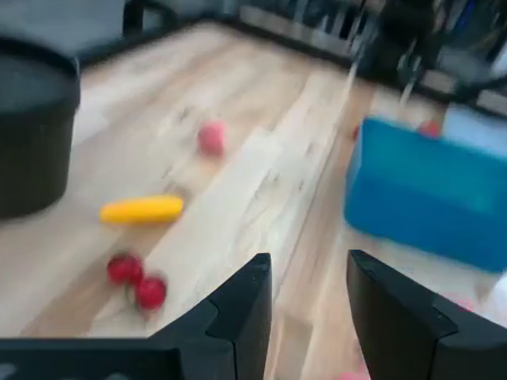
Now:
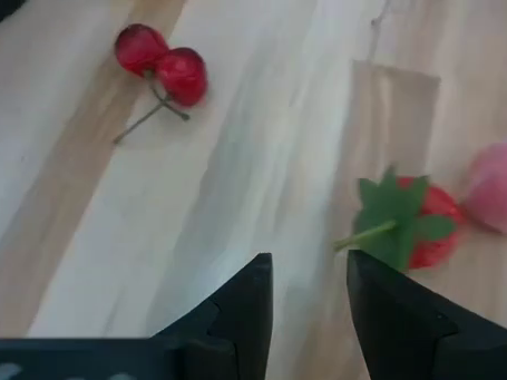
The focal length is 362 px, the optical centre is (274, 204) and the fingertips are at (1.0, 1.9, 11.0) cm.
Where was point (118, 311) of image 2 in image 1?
out of view
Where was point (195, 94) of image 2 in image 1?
[157, 302]
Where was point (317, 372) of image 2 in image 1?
out of view
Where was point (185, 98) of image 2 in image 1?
[149, 304]
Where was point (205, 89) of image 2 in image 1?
[164, 302]
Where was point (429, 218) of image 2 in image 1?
out of view
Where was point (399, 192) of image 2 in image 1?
out of view
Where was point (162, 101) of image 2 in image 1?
[130, 304]
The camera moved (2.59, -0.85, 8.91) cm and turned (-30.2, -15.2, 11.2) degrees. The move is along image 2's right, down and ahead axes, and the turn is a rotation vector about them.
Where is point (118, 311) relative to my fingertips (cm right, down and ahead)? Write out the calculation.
Match in image 1: out of view, so can't triangulate
Depth by eye ≈ 14.3 cm
Right of the camera = (x - centre x) · depth / focal length = (118 - 274) · 14.3 / 362 = -6.2 cm
Down from the camera = (y - centre y) · depth / focal length = (311 - 204) · 14.3 / 362 = 4.2 cm
Offset = (right, down, depth) - fingertips = (-6.2, 4.2, 14.3) - (1.0, 1.9, 11.0) = (-7.2, 2.3, 3.3) cm
Between the fingers? no
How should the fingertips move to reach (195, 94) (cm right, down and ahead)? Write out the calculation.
Match in image 1: (157, 302)
Lens distortion: small
Without the rotation = (157, 302) rotated by (30.2, 15.2, -11.2) degrees = (260, 117)
Shift in x = 260 - 195 = 65 px
Pixels from centre = 260 - 274 = -14 px
Depth = (focal length · move right - pixels from centre · move ahead) / shift = (362 · 2.59 - (-14) · 8.91) / 65 = (937.58 - (-124.74)) / 65 = 1062.32 / 65 = 16.3 cm
Right of the camera = (x - centre x) · depth / focal length = (195 - 274) · 16.3 / 362 = -3.6 cm
Down from the camera = (y - centre y) · depth / focal length = (94 - 204) · 16.3 / 362 = -5.0 cm
Offset = (right, down, depth) - fingertips = (-3.6, -5.0, 16.3) - (1.0, 1.9, 11.0) = (-4.6, -6.9, 5.3) cm
Between the fingers? no
